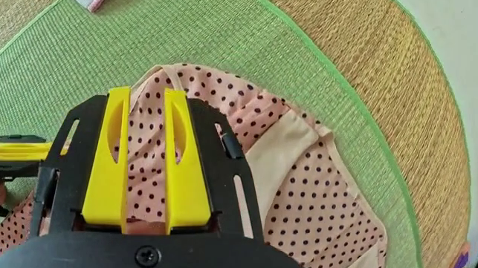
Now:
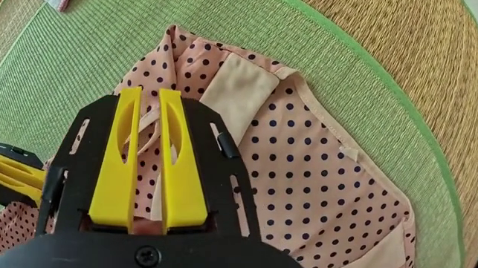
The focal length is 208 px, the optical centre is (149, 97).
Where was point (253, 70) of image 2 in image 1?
[304, 127]
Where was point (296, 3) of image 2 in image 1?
[332, 69]
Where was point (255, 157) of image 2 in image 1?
[290, 193]
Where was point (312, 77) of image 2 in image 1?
[337, 134]
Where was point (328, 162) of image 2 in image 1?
[336, 199]
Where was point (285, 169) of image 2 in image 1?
[310, 203]
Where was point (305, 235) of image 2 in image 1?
[316, 251]
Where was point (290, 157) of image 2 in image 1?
[314, 195]
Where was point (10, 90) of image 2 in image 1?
[12, 88]
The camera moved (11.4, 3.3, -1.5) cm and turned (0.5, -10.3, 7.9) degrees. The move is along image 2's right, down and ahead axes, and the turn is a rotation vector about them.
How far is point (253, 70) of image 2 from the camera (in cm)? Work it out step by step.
Same point in image 1: (304, 127)
Lens distortion: too large to triangulate
Depth by eye ~ 17.9 cm
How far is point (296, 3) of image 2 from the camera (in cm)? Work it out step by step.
Same point in image 1: (332, 69)
Lens distortion: too large to triangulate
Depth by eye ~ 18.5 cm
